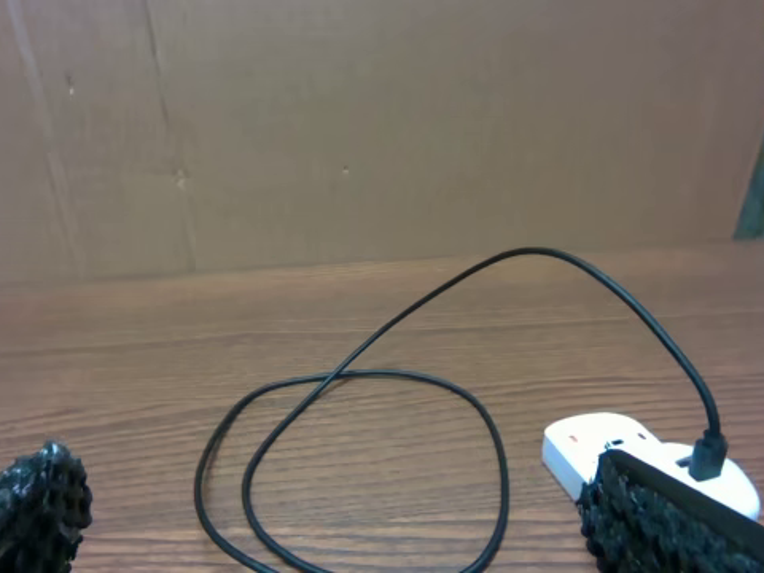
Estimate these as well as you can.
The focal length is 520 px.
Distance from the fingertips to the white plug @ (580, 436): 278 millimetres.
